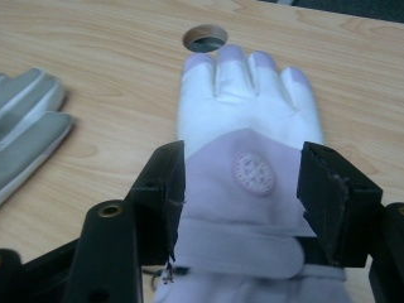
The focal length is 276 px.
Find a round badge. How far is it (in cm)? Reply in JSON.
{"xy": [251, 172], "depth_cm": 16.7}
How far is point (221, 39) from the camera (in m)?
0.308
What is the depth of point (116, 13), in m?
0.343
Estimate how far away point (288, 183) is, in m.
0.172
